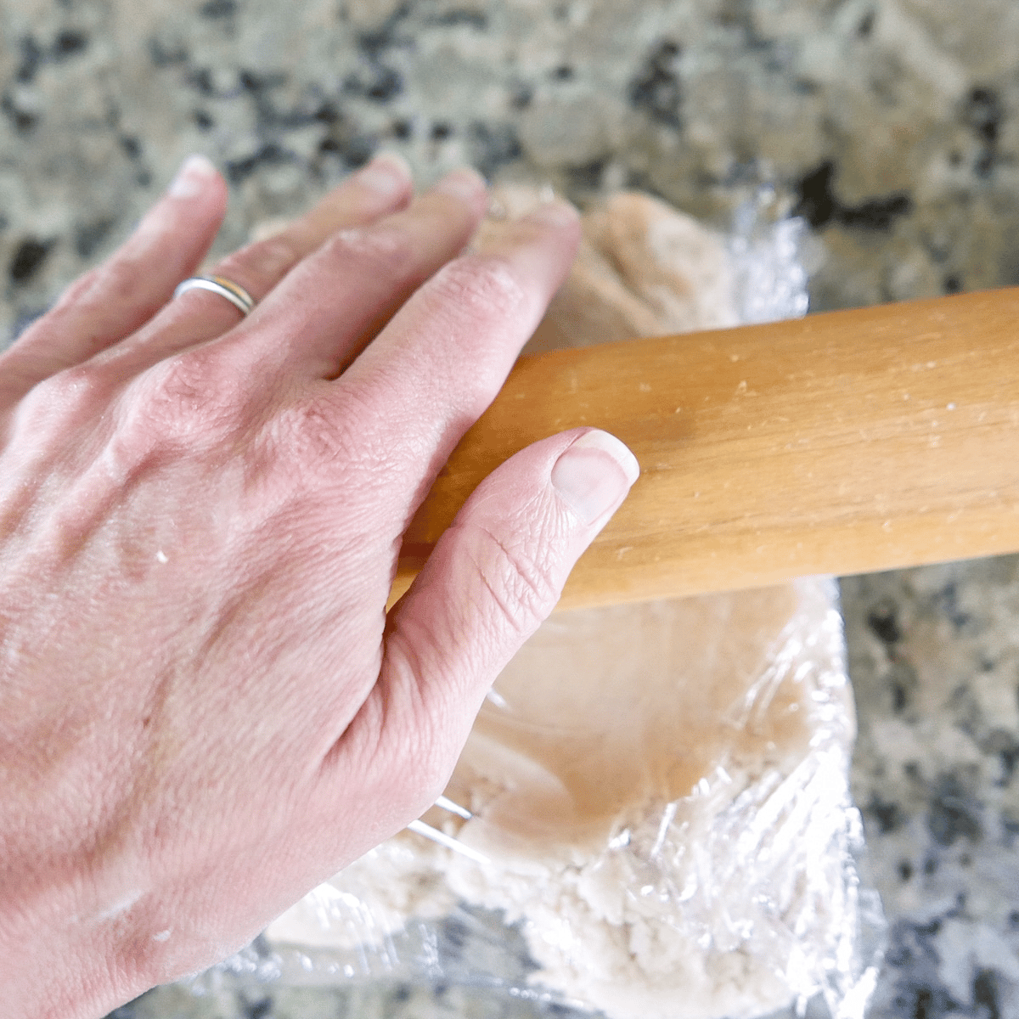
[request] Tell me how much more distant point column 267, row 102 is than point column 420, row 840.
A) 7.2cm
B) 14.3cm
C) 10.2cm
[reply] C
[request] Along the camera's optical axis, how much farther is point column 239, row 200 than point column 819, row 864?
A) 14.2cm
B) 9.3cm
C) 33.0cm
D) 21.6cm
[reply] B
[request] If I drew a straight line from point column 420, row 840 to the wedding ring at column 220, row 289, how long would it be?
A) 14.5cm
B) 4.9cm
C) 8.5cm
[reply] A
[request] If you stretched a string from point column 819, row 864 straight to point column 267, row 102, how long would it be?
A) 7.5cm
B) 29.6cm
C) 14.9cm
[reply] B
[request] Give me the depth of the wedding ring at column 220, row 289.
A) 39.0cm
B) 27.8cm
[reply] B
